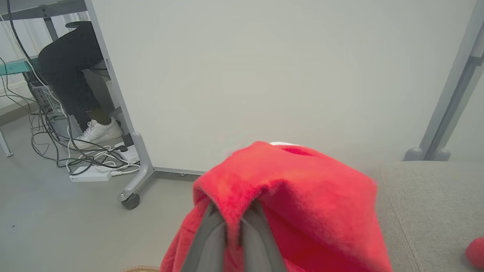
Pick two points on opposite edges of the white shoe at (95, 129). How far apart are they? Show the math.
Real size ≈ 14.5 cm
Edge pixels: (92, 119), (100, 142)
Size in the image = sqrt((100 - 92)^2 + (142 - 119)^2) = 24 px
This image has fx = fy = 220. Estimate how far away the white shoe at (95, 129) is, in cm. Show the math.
Distance = focal length * real size / size in the image = 220 * 14.5 / 24 = 132.9 cm
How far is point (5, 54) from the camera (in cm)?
134.7
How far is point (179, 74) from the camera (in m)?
0.684
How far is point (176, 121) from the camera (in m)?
0.786
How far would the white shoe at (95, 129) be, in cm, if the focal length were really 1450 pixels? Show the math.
Distance = focal length * real size / size in the image = 1450 * 14.5 / 24 = 876.0 cm
